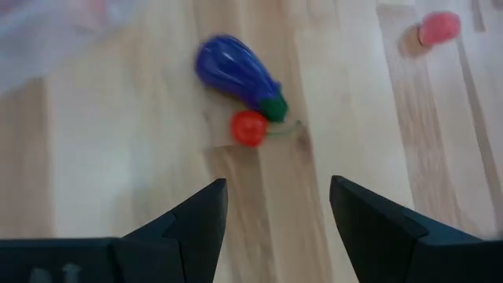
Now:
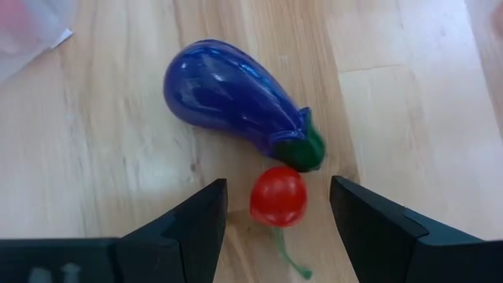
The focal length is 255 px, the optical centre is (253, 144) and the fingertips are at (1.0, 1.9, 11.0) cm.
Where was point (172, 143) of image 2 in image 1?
[192, 98]
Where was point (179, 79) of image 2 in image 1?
[204, 57]
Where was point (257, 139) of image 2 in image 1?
[248, 96]
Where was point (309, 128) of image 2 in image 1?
[279, 93]
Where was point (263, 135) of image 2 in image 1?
[251, 94]
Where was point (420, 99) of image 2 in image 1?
[349, 90]
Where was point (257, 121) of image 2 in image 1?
[249, 86]
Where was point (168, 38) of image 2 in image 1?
[190, 29]
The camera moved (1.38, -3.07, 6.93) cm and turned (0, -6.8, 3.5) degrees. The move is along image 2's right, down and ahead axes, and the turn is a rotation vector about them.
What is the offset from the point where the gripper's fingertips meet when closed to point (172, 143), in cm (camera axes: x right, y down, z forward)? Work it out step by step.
Same point in image 1: (192, 98)
Lens distortion: small
Without the rotation = (192, 98) rotated by (0, 6.8, -3.5) degrees = (221, 102)
Disparity in x = 221 - 172 = 49 px
Pixels from centre = 221 - 253 = -32 px
Depth = (focal length * move right - pixels from centre * move ahead) / disparity = (255 * 1.38 - (-32) * 6.93) / 49 = (351.9 - (-221.76)) / 49 = 573.66 / 49 = 11.7 cm
Right of the camera = (x - centre x) * depth / focal length = (172 - 253) * 11.7 / 255 = -3.7 cm
Down from the camera = (y - centre y) * depth / focal length = (143 - 144) * 11.7 / 255 = 0.0 cm
From the fingertips = (right, down, depth) - fingertips = (-3.7, 0.0, 11.7) - (1.0, 1.9, 11.0) = (-4.7, -1.9, 0.7) cm
Between the fingers? maybe
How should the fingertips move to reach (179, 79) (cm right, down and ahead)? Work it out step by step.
Same point in image 1: (204, 57)
Lens distortion: small
Without the rotation = (204, 57) rotated by (0, 6.8, -3.5) degrees = (230, 61)
Disparity in x = 230 - 179 = 51 px
Pixels from centre = 230 - 253 = -23 px
Depth = (focal length * move right - pixels from centre * move ahead) / disparity = (255 * 1.38 - (-23) * 6.93) / 51 = (351.9 - (-159.39)) / 51 = 511.29 / 51 = 10.0 cm
Right of the camera = (x - centre x) * depth / focal length = (179 - 253) * 10.0 / 255 = -2.9 cm
Down from the camera = (y - centre y) * depth / focal length = (79 - 144) * 10.0 / 255 = -2.5 cm
From the fingertips = (right, down, depth) - fingertips = (-2.9, -2.5, 10.0) - (1.0, 1.9, 11.0) = (-3.9, -4.4, -1.0) cm
Between the fingers? no
